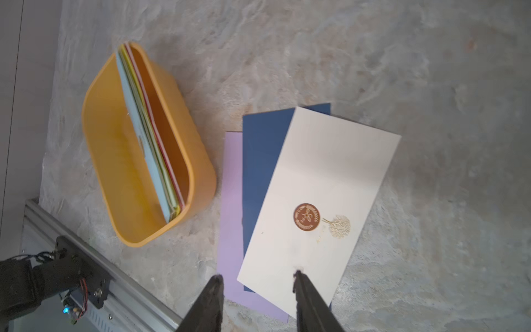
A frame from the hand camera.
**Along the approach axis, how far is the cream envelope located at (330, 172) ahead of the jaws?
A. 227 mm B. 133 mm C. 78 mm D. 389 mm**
B

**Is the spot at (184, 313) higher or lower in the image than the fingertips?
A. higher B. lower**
B

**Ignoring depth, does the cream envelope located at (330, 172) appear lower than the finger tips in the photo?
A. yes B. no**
B

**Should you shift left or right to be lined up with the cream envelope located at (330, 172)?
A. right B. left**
A

